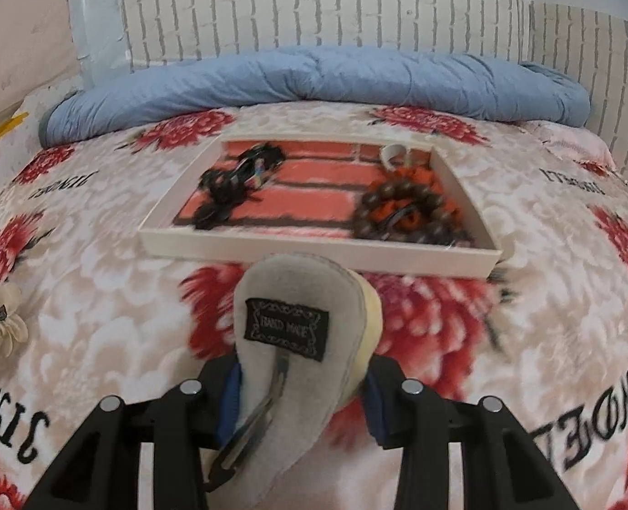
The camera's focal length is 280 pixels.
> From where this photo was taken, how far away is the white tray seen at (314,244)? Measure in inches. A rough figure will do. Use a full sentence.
From where the picture was taken, the white tray seen at (314,244) is about 8 inches away.
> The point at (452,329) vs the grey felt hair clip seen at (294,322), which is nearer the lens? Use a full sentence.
Between the point at (452,329) and the grey felt hair clip seen at (294,322), the one closer to the camera is the grey felt hair clip seen at (294,322).
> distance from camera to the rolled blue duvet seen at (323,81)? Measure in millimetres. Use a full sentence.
From the viewpoint of this photo, the rolled blue duvet seen at (323,81) is 622 millimetres away.
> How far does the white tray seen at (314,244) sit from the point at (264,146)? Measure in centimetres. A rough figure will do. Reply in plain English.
Straight-line distance, the point at (264,146) to the white tray seen at (314,244): 24 centimetres.
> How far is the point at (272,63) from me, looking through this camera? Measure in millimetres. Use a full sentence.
Seen from the camera, the point at (272,63) lies at a depth of 610 millimetres.
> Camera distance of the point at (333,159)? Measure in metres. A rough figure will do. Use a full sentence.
The distance from the camera to the point at (333,159) is 0.39 metres.
